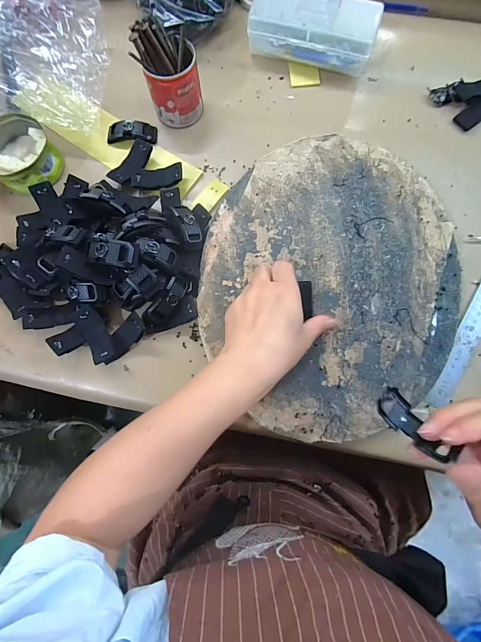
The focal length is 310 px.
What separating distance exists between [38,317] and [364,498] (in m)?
0.434

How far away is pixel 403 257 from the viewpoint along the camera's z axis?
360 mm

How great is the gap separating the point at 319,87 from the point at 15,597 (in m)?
0.603

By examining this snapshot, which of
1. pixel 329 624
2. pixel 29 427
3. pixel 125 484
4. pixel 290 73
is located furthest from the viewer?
pixel 29 427

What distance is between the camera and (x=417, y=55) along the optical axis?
0.444 m

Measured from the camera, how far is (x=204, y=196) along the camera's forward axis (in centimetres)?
39.8

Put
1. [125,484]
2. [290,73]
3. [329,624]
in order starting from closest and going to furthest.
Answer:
[329,624] < [125,484] < [290,73]

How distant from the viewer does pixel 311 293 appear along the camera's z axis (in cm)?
35.1

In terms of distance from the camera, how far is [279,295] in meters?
0.283

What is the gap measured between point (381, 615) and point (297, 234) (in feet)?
1.121

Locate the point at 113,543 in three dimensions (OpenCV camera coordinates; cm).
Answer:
(-10.3, 17.9, 25.1)

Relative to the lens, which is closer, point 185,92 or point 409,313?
point 409,313

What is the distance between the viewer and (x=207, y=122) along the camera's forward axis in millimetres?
431

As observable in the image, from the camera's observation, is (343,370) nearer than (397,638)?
No

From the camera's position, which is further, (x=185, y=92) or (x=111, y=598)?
(x=185, y=92)

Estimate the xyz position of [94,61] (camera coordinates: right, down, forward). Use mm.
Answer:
(-212, -376, 453)

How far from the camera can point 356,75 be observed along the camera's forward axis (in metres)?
0.437

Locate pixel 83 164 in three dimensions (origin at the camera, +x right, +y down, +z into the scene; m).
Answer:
(-0.210, -0.208, 0.416)

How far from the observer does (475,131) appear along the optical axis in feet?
1.371

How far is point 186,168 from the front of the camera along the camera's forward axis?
411 mm

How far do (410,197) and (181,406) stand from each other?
359mm

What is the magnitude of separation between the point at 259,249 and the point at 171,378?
0.181m

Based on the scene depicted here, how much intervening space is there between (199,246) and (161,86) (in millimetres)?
201
